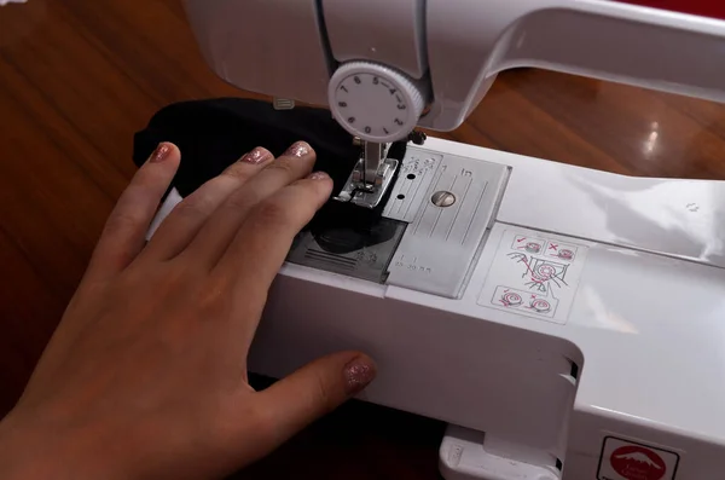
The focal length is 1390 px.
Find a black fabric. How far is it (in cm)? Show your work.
Position in the image: (271, 132)
Opposite edges: (155, 115), (384, 202)
Apparent size = √((384 − 155)² + (202 − 115)²) = 245 px
True size ≈ 9.5 cm
Depth = focal length × true size / apparent size = 1390 × 9.5 / 245 = 53.9 cm
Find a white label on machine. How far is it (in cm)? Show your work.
Position in the image: (534, 275)
Opposite edges: (483, 285), (583, 267)
Apparent size = √((583 − 483)² + (285 − 267)²) = 102 px
True size ≈ 3.5 cm
Depth = focal length × true size / apparent size = 1390 × 3.5 / 102 = 47.7 cm
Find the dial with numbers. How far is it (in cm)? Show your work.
Position in the image: (375, 102)
Opposite edges: (330, 84), (418, 119)
Apparent size = √((418 − 330)² + (119 − 84)²) = 95 px
True size ≈ 3.1 cm
Depth = focal length × true size / apparent size = 1390 × 3.1 / 95 = 45.4 cm
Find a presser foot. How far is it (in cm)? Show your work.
Position in the image: (370, 177)
Opposite edges: (355, 204), (386, 145)
Apparent size = √((386 − 355)² + (204 − 145)²) = 67 px
True size ≈ 2.4 cm
Depth = focal length × true size / apparent size = 1390 × 2.4 / 67 = 49.8 cm
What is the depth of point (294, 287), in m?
0.49
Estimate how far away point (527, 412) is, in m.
0.50
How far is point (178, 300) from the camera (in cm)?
46.4
